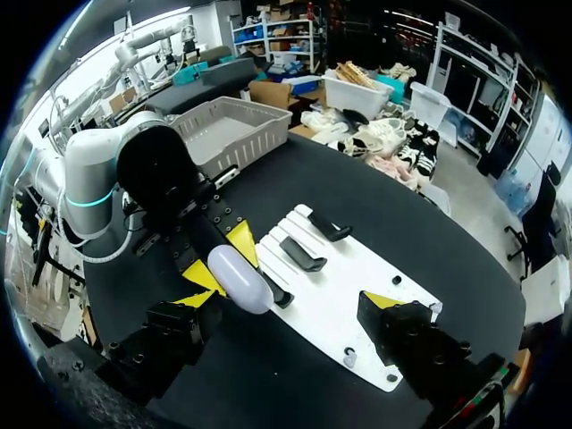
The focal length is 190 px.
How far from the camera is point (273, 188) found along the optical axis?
1.171ft

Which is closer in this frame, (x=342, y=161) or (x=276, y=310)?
(x=276, y=310)

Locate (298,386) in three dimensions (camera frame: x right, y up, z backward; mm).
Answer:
(10, -210, -177)

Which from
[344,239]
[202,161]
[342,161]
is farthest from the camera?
[202,161]

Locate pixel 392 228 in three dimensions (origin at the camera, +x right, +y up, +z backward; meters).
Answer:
(0.179, -0.007, -0.294)

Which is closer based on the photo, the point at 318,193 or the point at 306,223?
the point at 306,223

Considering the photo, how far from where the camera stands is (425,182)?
0.635m

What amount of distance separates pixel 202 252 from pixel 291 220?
0.190m

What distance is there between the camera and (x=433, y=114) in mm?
822

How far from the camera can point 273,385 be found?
179 mm

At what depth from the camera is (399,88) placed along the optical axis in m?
0.879

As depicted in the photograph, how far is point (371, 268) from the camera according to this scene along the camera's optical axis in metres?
0.252

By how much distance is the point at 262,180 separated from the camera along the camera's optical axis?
0.370 meters

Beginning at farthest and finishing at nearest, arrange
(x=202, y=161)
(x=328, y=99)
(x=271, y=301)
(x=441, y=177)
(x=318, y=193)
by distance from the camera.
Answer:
(x=441, y=177), (x=328, y=99), (x=202, y=161), (x=318, y=193), (x=271, y=301)

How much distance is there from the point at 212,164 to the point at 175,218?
0.688 feet

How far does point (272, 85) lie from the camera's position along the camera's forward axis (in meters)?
1.214

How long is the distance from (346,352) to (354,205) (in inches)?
9.57

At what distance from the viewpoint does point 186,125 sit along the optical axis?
48.4cm

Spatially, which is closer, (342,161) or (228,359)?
(228,359)

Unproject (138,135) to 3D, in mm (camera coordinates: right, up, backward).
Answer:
(-111, 66, -94)

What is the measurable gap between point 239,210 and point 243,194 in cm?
3.9

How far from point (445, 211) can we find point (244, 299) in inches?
65.82

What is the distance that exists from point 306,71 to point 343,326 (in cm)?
373.3
